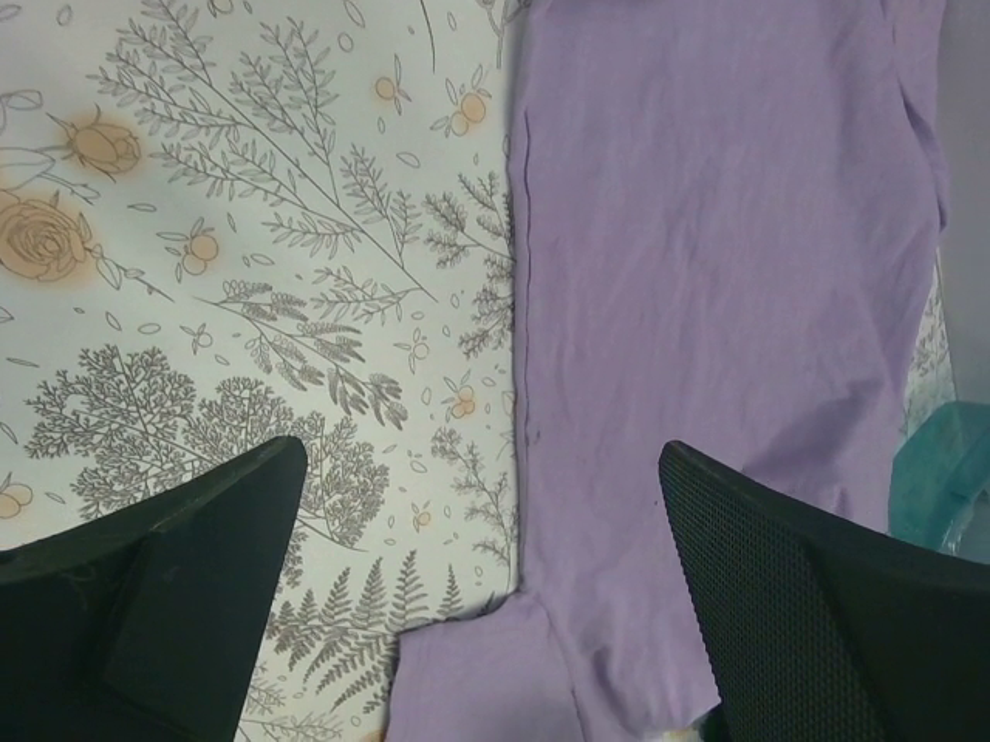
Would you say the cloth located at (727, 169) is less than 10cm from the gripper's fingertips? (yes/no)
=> no
